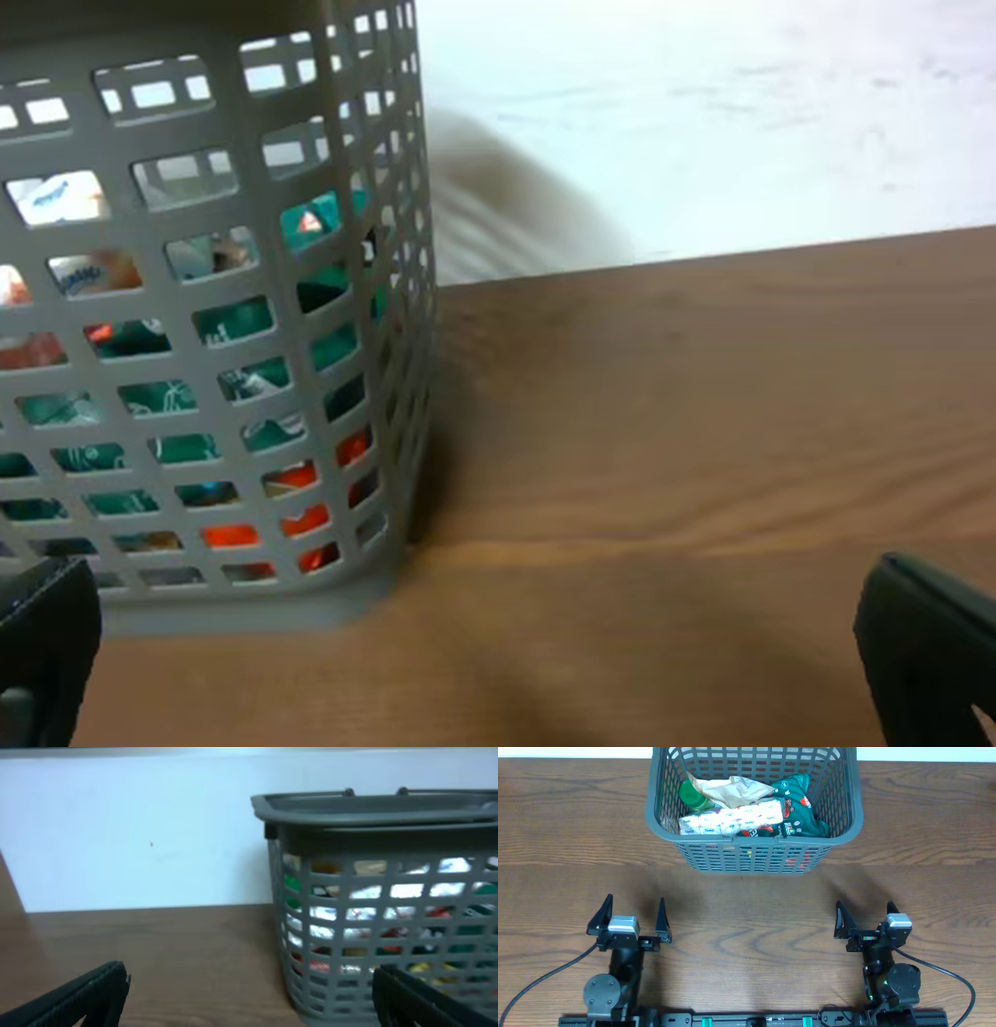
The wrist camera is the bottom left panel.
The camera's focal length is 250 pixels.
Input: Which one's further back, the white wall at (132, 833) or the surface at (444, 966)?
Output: The white wall at (132, 833)
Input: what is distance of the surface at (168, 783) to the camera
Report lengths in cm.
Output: 52.9 cm
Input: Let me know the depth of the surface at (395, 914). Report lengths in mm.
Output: 236 mm
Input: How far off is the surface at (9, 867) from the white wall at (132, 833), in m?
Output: 0.320 m
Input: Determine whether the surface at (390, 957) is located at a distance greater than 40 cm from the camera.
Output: No
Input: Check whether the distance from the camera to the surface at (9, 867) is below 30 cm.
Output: No
